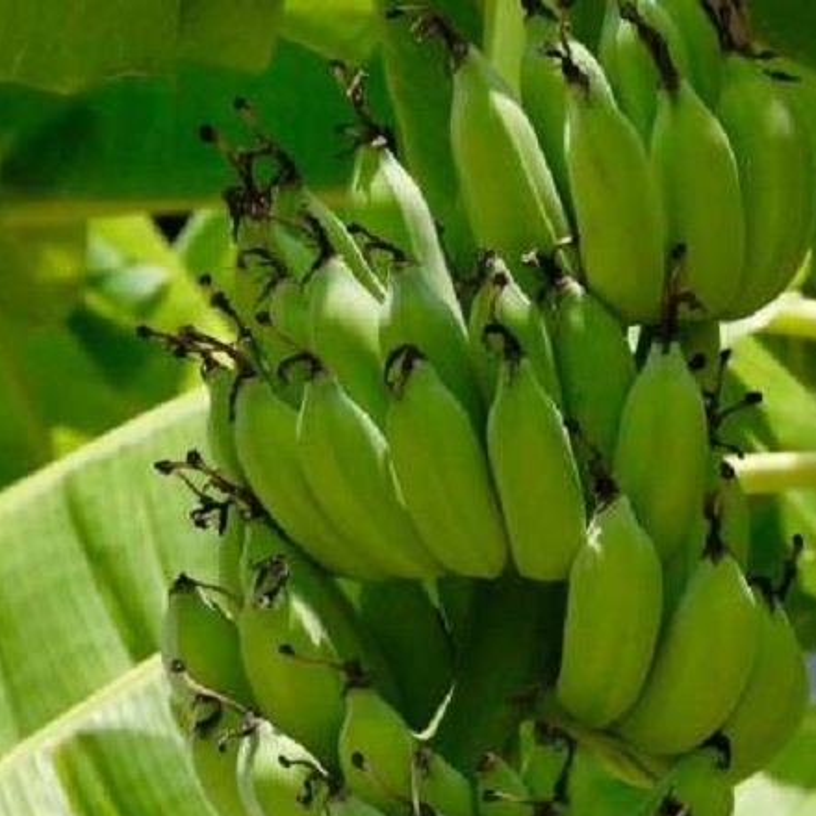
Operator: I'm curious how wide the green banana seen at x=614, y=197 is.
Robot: Around 0.04 m across.
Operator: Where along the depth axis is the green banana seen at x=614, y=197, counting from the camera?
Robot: Its depth is about 1.71 m.
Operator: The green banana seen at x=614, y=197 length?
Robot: I make the green banana seen at x=614, y=197 about 0.12 m.
